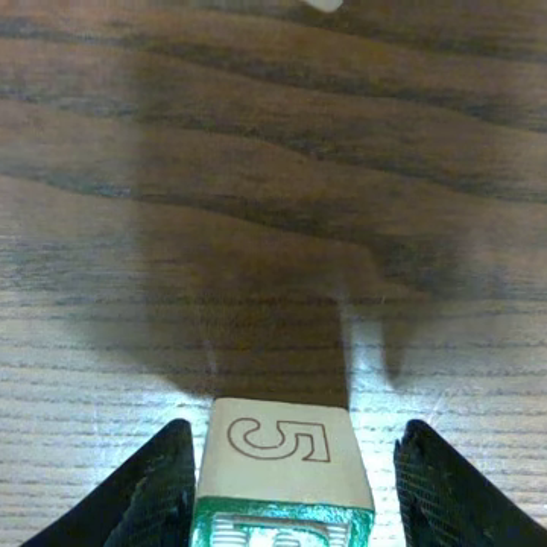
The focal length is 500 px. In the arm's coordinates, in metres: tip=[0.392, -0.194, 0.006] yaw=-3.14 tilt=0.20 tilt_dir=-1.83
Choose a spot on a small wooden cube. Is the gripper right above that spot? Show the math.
Small wooden cube: at (287, 445)
Spot straight below the gripper: (287, 448)
Gap right in the image ≈ 0.001 m
Gap up in the image ≈ 0.001 m
Image right, in the arm's axes = (cos(yaw), sin(yaw)) = (cos(-3.14), sin(-3.14)) = (-1.000, -0.002)
Image up, in the arm's axes = (-sin(yaw), cos(yaw)) = (0.002, -1.000)
Move = gap right × image right + gap up × image up = 0.001 × (-1.000, -0.002) + 0.001 × (0.002, -1.000) = (-0.001, -0.001) m
Goal = tip + move = (0.392, -0.194) + (-0.001, -0.001) = (0.391, -0.195) m
Length of the move = √((-0.001)² + (-0.001)²) = 0.001 m
Lined up (within 0.02 m)? 0.001 < 0.02, so yes
